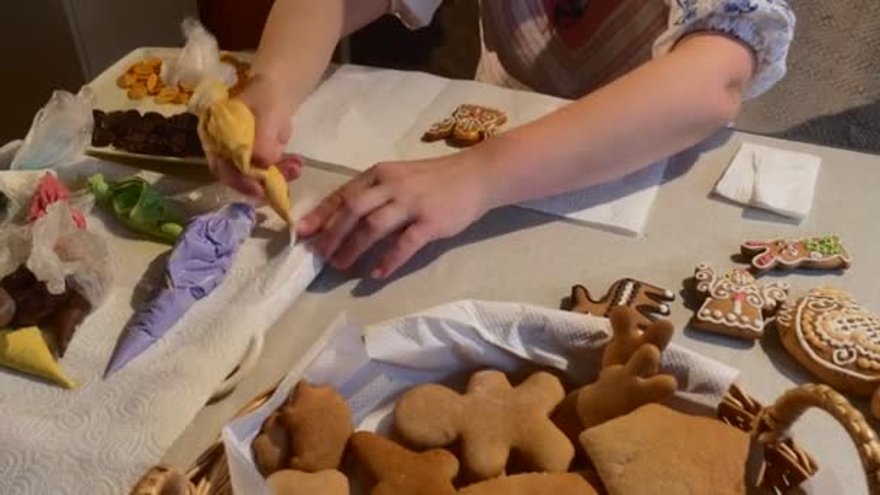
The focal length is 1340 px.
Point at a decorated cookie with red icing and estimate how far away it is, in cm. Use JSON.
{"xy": [798, 254], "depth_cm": 112.1}
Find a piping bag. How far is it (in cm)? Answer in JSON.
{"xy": [187, 277], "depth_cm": 109.7}
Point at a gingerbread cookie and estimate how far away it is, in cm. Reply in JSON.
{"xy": [489, 421], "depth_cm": 99.3}
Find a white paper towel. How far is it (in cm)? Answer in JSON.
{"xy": [424, 100], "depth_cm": 136.3}
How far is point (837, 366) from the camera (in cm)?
102.0
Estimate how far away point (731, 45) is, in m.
1.225
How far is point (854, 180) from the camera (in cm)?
123.3
